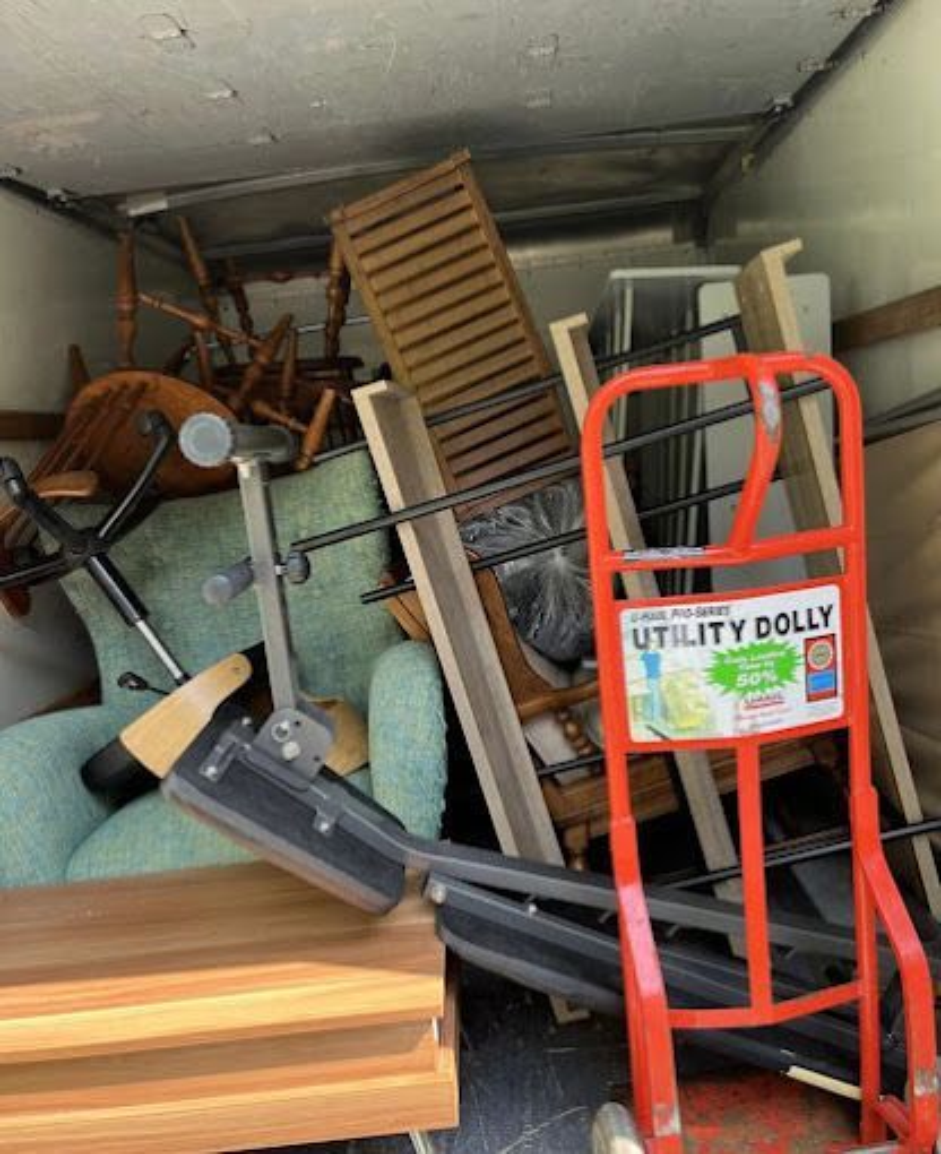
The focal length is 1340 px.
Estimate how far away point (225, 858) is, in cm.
253.5
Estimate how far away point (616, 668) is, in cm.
204.9
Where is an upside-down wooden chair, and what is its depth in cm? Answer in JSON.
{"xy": [268, 374], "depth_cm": 336.1}
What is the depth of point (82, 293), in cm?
348.0
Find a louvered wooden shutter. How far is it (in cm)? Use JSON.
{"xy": [453, 320], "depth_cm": 282.7}
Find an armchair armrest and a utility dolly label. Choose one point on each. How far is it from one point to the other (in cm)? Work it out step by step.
Armchair armrest: pixel (408, 736), depth: about 240.0 cm
Utility dolly label: pixel (734, 666), depth: about 200.6 cm
Offset in the image plane: about 52.8 cm
Depth offset = 240.0 - 200.6 = 39.4 cm
Distance = sqrt(offset in the image plane^2 + depth offset^2) = sqrt(52.8^2 + 39.4^2) = 65.9 cm
